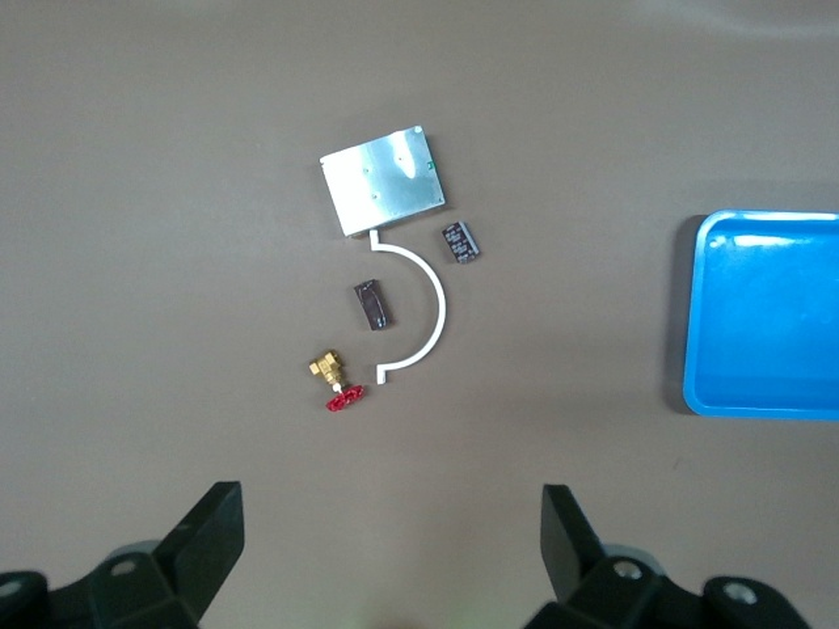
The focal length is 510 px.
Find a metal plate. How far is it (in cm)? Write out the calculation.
Pixel: (383, 182)
Endpoints: (333, 197), (434, 164)
Size in the image = sqrt((434 - 333)**2 + (197 - 164)**2) = 106 px
Real size ~ 12.9 cm
Depth = focal length * real size / size in the image = 510 * 12.9 / 106 = 62.1 cm
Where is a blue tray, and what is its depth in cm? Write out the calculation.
Pixel: (762, 359)
Endpoints: (760, 416), (768, 212)
Size in the image = sqrt((768 - 760)**2 + (416 - 212)**2) = 204 px
Real size ~ 26.0 cm
Depth = focal length * real size / size in the image = 510 * 26.0 / 204 = 65.0 cm
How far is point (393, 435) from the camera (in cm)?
69.0
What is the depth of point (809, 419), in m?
0.68
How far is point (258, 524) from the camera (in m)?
0.70
